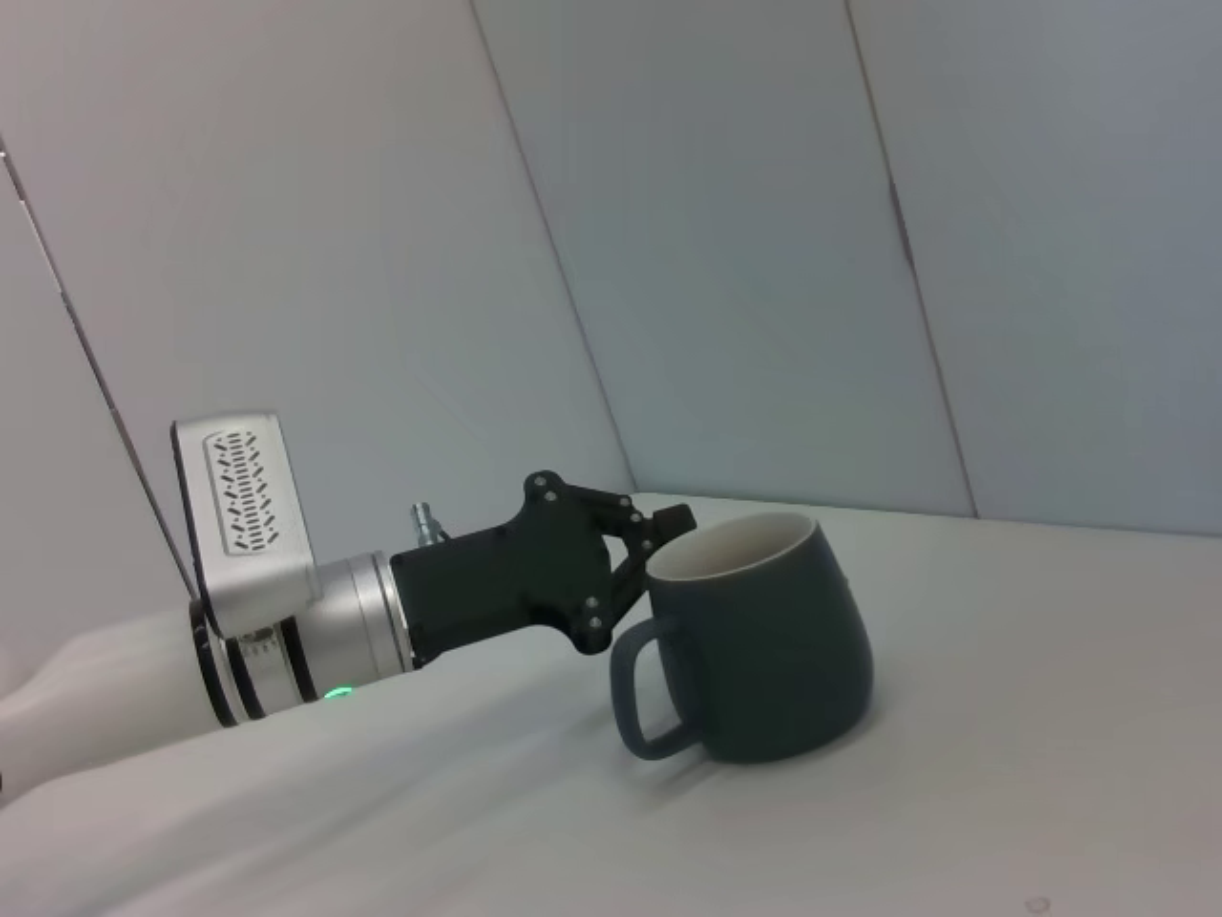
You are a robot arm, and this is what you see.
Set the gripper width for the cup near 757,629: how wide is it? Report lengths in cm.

10.7 centimeters.

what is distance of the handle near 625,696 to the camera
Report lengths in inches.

18.8 inches.

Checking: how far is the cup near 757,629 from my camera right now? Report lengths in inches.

18.3 inches.

